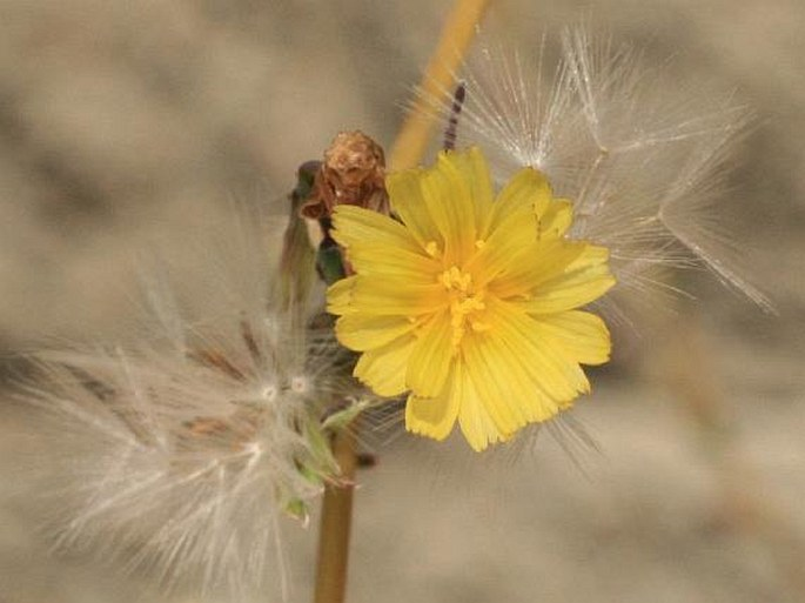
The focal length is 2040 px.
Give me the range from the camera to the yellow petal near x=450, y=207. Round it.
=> 9 cm.
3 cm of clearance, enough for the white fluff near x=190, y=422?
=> Yes.
